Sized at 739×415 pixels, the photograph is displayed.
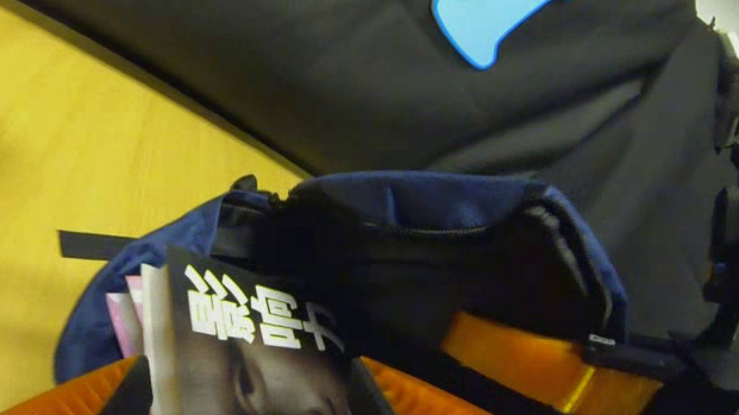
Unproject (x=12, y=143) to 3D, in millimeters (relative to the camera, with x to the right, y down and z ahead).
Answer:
(-254, -56, 183)

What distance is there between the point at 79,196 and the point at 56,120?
0.309 feet

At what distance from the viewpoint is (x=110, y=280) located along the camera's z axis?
0.188 m

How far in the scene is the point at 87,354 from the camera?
0.154 metres

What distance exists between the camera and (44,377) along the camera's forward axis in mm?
126

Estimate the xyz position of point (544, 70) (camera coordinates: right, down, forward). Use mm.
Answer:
(320, -255, 574)

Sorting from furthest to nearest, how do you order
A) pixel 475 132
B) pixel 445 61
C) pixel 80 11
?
pixel 475 132, pixel 445 61, pixel 80 11

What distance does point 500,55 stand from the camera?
52.2cm

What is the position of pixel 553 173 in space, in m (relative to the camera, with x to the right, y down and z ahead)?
(0.389, -0.076, 0.724)

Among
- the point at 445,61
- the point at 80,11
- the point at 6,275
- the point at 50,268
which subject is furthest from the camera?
the point at 445,61

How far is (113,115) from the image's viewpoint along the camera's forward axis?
1.013 feet

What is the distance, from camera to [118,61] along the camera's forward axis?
0.362 m

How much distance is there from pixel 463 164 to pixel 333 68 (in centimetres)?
34.5

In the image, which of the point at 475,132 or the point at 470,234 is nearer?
the point at 470,234

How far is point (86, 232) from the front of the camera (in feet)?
0.691

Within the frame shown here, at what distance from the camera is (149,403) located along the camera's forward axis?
10.0 centimetres

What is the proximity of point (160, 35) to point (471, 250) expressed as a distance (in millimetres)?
411

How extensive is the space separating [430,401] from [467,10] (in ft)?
1.673

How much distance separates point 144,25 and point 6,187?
0.278 metres

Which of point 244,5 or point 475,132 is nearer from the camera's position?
point 244,5

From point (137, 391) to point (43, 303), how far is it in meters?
0.120

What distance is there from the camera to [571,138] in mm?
701

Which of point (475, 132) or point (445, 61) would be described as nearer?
point (445, 61)
